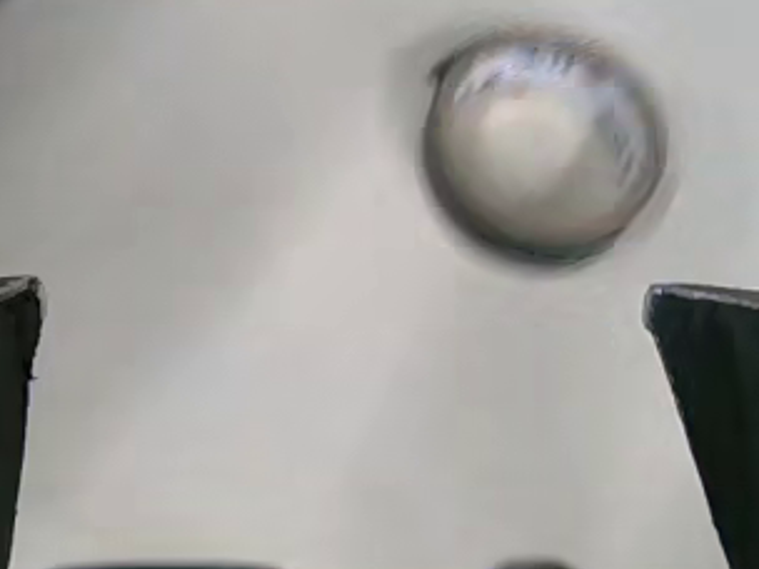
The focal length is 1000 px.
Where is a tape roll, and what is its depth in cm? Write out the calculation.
Pixel: (540, 145)
Endpoints: (430, 108), (657, 184)
Span in pixels = √((657 - 430)² + (184 - 108)²) = 239 px
True span ≈ 5.1 cm
Depth = focal length · true span / span in pixels = 1000 · 5.1 / 239 = 21.3 cm
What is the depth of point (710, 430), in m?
0.094
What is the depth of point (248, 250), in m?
0.215
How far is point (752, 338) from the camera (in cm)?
8.5
